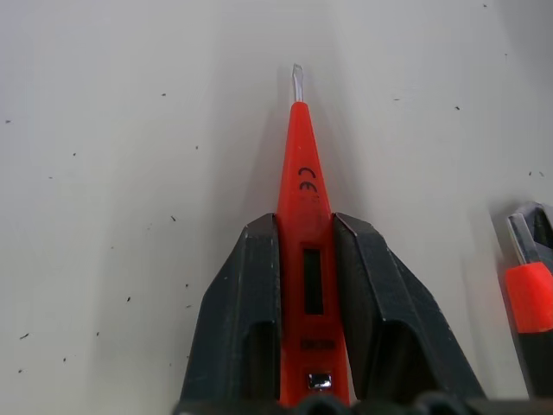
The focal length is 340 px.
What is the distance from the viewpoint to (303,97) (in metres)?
0.118

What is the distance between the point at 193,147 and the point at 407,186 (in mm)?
69

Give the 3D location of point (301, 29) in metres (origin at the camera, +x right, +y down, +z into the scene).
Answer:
(0.010, -0.068, 0.129)

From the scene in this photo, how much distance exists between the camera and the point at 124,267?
9.4 cm

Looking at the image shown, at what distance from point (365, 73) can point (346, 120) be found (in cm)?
2.3

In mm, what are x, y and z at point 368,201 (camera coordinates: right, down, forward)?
(28, -2, 106)

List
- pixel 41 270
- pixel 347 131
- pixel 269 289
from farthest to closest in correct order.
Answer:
1. pixel 347 131
2. pixel 41 270
3. pixel 269 289

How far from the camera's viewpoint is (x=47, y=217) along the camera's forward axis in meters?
0.096

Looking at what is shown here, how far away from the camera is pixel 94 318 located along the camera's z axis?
8.9 centimetres

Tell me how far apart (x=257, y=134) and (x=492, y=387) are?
0.100m

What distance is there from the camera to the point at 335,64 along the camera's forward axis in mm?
125

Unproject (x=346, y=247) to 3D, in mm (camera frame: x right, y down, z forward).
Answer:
(16, 9, 81)

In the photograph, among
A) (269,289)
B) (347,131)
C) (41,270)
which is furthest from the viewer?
(347,131)

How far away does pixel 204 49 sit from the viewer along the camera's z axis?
4.75 inches

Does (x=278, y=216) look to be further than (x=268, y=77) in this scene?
No

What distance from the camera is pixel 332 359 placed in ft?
0.255

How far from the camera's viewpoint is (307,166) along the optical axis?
10.0cm

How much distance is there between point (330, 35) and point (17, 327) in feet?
0.449

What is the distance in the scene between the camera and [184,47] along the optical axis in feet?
0.394

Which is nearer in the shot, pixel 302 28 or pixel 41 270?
pixel 41 270

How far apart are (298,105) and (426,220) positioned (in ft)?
0.179

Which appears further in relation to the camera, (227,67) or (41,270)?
(227,67)

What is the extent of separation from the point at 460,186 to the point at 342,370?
73 millimetres
